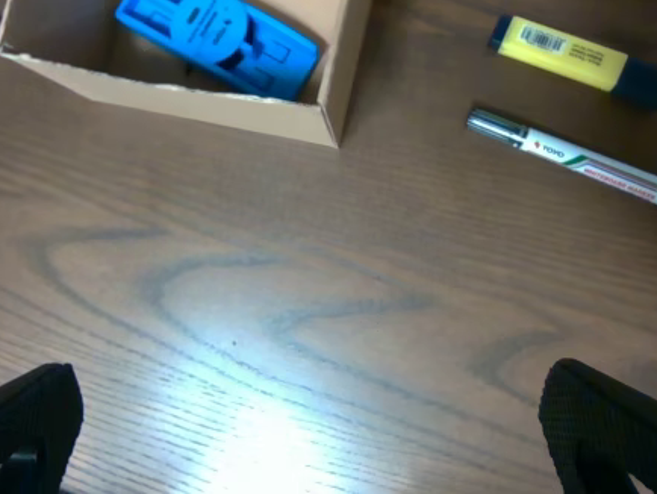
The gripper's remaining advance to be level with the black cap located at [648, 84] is 23.8 centimeters.
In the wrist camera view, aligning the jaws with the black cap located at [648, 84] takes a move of 21.0 centimeters right and 2.2 centimeters up.
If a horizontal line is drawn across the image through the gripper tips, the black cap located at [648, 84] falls above it.
